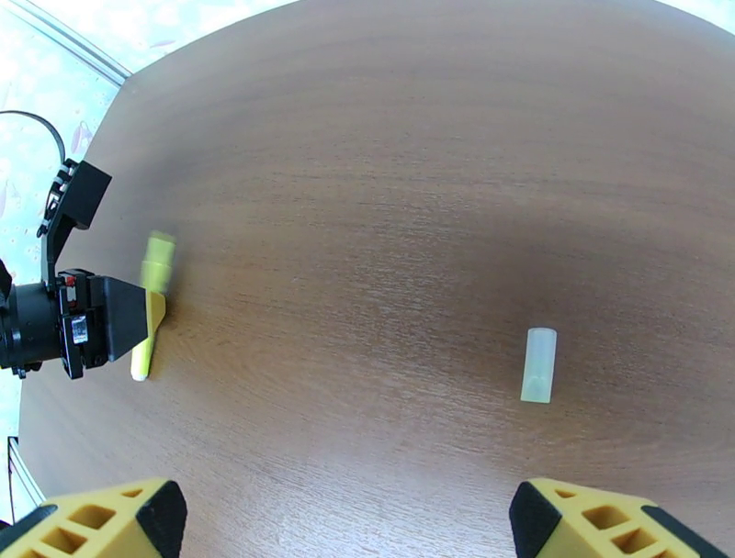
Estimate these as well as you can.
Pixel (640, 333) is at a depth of 16 cm.
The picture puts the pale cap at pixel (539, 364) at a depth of 18 cm.
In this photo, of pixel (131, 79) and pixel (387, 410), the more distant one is pixel (131, 79).
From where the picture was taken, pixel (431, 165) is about 23 cm away.
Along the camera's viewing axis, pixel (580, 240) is 18 cm out.
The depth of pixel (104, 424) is 30 cm.
